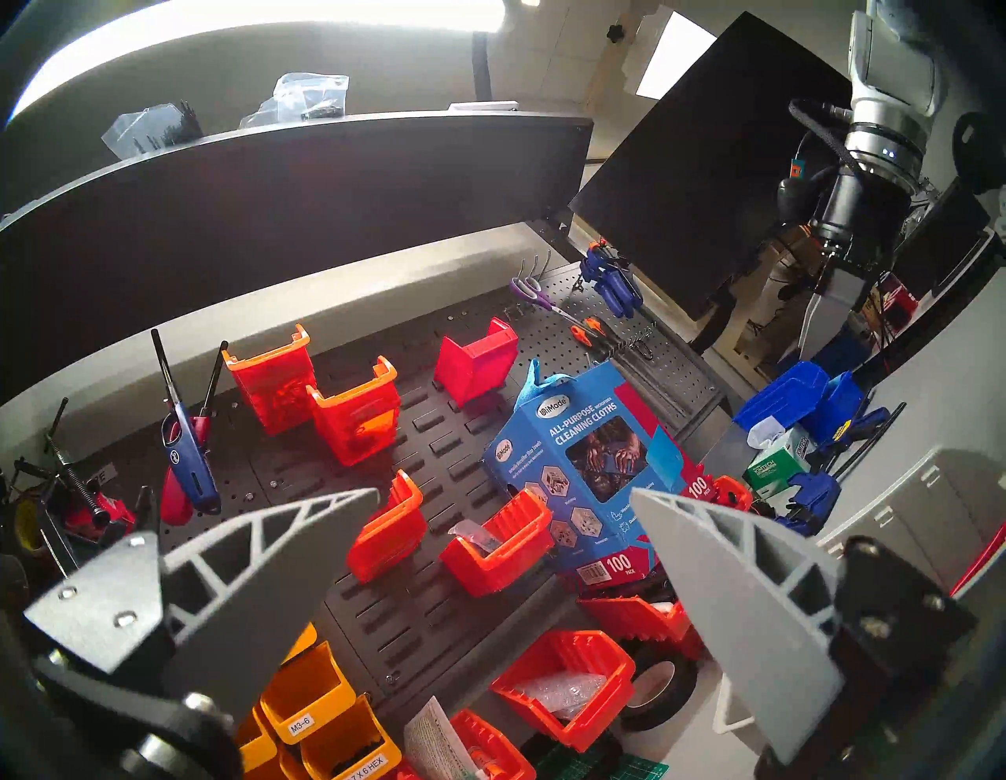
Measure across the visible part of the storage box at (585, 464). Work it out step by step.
True span ≈ 23.3 cm
Endpoints: (537, 395), (655, 564)
Span in the image = √((655 − 537)² + (564 − 395)²) = 206 px
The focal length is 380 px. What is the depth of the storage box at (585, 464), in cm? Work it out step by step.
Depth = focal length × true span ÷ span in the image = 380 × 23.3 ÷ 206 = 43.0 cm
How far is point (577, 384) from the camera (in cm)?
50.7
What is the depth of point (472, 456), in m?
0.626
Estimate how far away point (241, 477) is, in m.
0.504
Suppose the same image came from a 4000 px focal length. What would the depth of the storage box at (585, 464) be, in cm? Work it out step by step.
Depth = focal length × true span ÷ span in the image = 4000 × 23.3 ÷ 206 = 452.4 cm
